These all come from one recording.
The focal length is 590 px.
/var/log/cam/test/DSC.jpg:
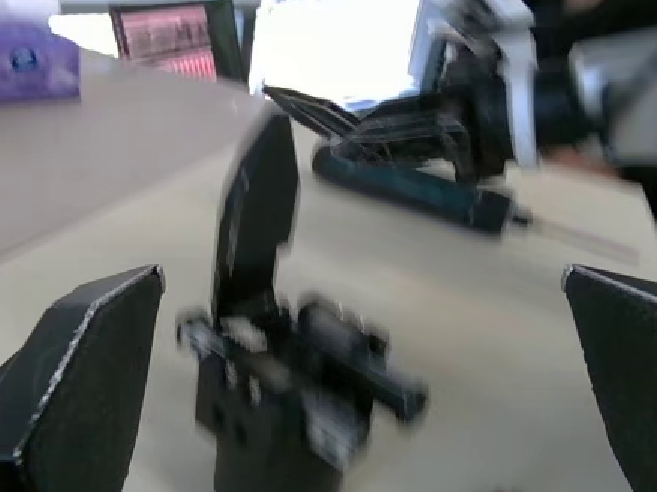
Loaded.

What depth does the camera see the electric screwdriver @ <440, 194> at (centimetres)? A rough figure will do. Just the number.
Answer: 47
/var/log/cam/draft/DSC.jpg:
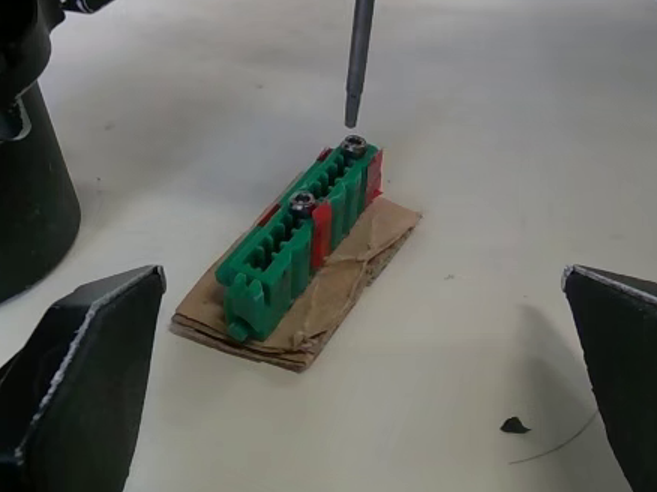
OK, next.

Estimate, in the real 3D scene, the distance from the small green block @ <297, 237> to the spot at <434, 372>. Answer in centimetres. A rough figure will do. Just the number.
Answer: 3
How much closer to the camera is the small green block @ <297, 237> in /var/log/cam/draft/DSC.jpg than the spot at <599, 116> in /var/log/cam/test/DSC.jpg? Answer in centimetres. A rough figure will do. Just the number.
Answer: 16
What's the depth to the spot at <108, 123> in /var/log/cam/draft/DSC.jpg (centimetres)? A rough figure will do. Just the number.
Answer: 15
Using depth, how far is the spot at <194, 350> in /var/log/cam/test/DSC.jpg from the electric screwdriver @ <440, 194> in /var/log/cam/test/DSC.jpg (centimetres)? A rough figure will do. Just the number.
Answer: 32
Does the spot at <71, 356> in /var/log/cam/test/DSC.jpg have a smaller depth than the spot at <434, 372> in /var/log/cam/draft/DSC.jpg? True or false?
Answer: True
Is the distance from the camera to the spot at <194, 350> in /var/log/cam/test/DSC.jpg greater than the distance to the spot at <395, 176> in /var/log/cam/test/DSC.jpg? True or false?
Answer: False
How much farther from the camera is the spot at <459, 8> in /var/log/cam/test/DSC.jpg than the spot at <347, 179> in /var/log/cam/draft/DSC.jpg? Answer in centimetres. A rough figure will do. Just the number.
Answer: 19
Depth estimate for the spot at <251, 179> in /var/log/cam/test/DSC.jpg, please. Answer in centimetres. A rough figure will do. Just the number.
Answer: 18
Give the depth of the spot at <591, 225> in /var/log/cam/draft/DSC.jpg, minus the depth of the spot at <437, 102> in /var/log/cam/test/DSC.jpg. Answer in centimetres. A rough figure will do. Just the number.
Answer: -17
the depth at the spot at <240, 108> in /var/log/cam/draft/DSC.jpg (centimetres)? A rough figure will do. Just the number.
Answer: 16
